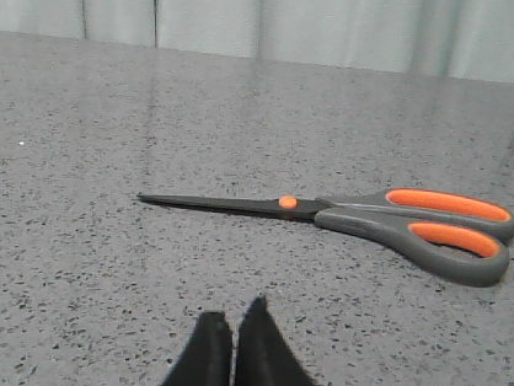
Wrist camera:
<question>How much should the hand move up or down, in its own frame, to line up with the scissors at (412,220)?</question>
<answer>Down: 57 millimetres.</answer>
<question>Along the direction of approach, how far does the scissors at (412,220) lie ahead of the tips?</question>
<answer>191 millimetres.</answer>
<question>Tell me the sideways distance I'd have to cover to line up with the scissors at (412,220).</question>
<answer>Right: 94 millimetres.</answer>
